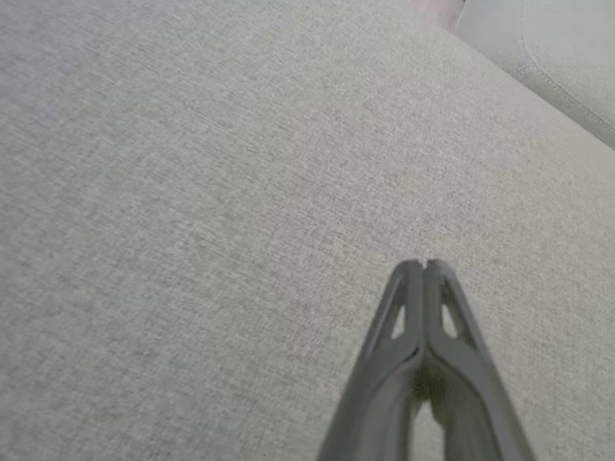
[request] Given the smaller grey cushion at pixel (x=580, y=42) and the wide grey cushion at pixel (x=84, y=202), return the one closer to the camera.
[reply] The wide grey cushion
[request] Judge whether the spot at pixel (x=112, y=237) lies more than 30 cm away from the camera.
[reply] No
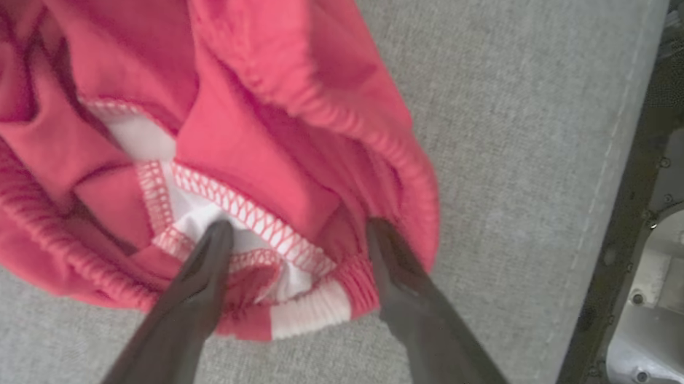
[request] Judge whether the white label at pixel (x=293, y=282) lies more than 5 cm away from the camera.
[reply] Yes
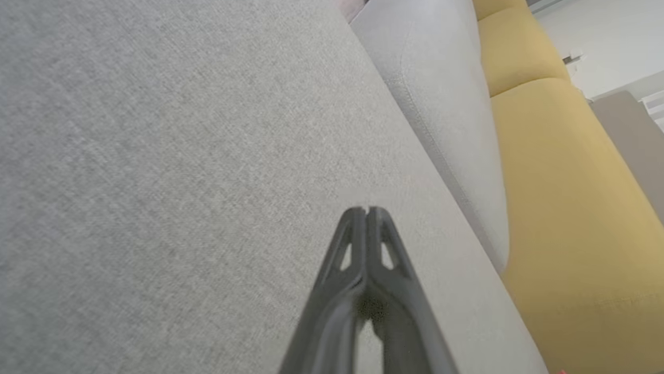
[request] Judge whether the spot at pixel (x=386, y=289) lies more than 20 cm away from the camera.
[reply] No
